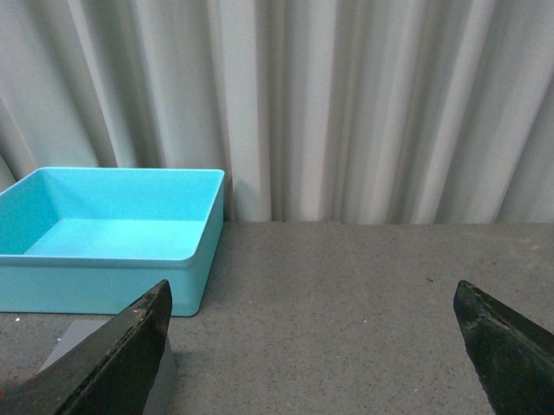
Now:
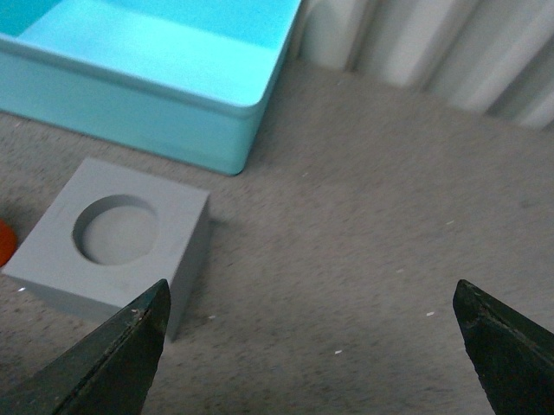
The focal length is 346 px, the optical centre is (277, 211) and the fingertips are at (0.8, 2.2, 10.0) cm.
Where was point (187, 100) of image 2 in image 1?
[144, 266]
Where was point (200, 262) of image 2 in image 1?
[170, 389]
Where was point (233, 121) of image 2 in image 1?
[181, 272]
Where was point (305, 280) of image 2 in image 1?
[259, 383]
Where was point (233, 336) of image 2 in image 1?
out of view
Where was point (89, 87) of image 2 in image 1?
[74, 274]
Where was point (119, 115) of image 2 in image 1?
[96, 290]
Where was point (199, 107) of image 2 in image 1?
[154, 269]
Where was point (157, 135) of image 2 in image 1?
[128, 298]
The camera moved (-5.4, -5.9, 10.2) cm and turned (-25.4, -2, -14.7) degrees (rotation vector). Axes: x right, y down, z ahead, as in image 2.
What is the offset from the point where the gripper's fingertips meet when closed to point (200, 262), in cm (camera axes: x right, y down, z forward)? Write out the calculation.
Match in image 1: (170, 389)
Lens distortion: small
With the camera's turn undone = (170, 389) rotated by (25.4, 2, 14.7) degrees = (174, 196)
Shift in y = 196 - 262 = -66 px
Pixels from centre = 196 - 211 = -15 px
Depth = (focal length · move down - pixels from centre · move ahead) / shift = (346 · (-5.9) - (-15) · 10.2) / (-66) = (-2041.4 - (-153)) / (-66) = -1888.4 / (-66) = 28.6 cm
Right of the camera = (x - centre x) · depth / focal length = (200 - 277) · 28.6 / 346 = -6.4 cm
Down from the camera = (y - centre y) · depth / focal length = (262 - 211) · 28.6 / 346 = 4.2 cm
Offset = (right, down, depth) - fingertips = (-6.4, 4.2, 28.6) - (0.8, 2.2, 10.0) = (-7.2, 2.0, 18.6) cm
If I closed now, would that point be between the fingertips? no
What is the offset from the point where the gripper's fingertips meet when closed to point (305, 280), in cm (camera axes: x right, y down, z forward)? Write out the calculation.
Match in image 1: (259, 383)
Lens distortion: small
With the camera's turn undone = (259, 383) rotated by (25.4, 2, 14.7) degrees = (252, 211)
Shift in y = 211 - 280 = -69 px
Pixels from centre = 211 - 211 = 0 px
Depth = (focal length · move down - pixels from centre · move ahead) / shift = (346 · (-5.9) - 0 · 10.2) / (-69) = (-2041.4 - 0) / (-69) = -2041.4 / (-69) = 29.6 cm
Right of the camera = (x - centre x) · depth / focal length = (305 - 277) · 29.6 / 346 = 2.4 cm
Down from the camera = (y - centre y) · depth / focal length = (280 - 211) · 29.6 / 346 = 5.9 cm
Offset = (right, down, depth) - fingertips = (2.4, 5.9, 29.6) - (0.8, 2.2, 10.0) = (1.6, 3.7, 19.6) cm
If I closed now, would that point be between the fingertips? no
